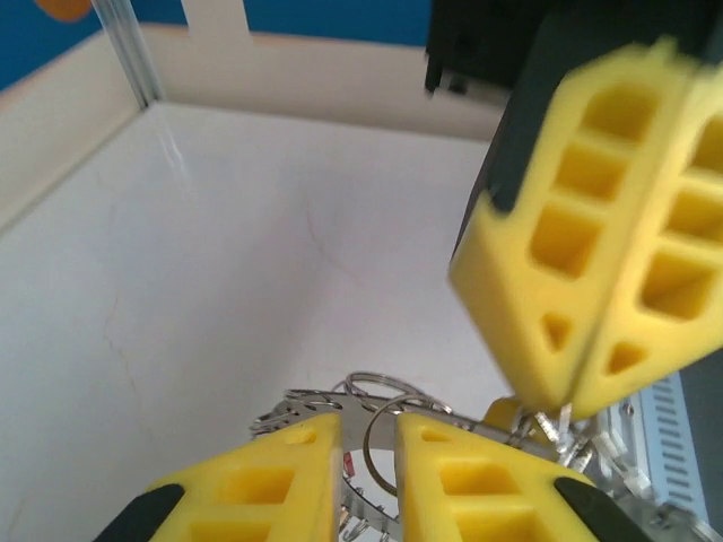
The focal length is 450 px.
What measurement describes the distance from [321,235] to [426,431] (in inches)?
20.03

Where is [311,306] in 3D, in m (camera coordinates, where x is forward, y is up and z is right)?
(0.506, -0.041, -0.058)

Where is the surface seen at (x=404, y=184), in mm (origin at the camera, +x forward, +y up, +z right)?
(643, 124, 62)

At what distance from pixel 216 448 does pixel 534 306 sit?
39.9 cm

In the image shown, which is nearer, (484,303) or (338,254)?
(484,303)

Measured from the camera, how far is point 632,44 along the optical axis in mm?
76

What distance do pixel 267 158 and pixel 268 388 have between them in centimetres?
39.2

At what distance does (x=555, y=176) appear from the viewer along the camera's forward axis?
0.076 m

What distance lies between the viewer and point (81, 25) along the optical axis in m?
0.701

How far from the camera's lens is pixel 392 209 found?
0.609 metres

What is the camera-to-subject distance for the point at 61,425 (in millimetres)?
424

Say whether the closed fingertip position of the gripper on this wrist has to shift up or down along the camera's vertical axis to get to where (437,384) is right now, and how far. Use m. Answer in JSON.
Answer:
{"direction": "down", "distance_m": 0.078}

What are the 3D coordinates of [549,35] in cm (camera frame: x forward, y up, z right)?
(7.8, 4.2, 3.3)

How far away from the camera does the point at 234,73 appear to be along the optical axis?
2.540 feet

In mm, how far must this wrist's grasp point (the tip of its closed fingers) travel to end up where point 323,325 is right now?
398

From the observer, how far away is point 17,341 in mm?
487

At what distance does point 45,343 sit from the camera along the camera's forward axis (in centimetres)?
48.5

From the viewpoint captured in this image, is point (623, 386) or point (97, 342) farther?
point (97, 342)

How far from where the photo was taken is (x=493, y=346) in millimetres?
90

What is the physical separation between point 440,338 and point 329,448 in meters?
0.409

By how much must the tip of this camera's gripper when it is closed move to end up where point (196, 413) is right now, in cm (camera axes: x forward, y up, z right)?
(33.3, -10.4, -16.2)

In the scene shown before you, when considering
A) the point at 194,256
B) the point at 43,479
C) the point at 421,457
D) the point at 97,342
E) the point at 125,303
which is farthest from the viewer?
the point at 194,256

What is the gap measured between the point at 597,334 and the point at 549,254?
1.7cm

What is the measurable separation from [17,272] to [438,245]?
534 millimetres

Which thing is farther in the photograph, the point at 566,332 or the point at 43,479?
the point at 43,479

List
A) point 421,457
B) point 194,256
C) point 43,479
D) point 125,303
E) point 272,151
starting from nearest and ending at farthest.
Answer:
point 421,457 → point 43,479 → point 125,303 → point 194,256 → point 272,151

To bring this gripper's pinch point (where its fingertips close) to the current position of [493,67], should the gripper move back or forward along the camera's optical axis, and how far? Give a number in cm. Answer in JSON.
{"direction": "forward", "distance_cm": 2.0}
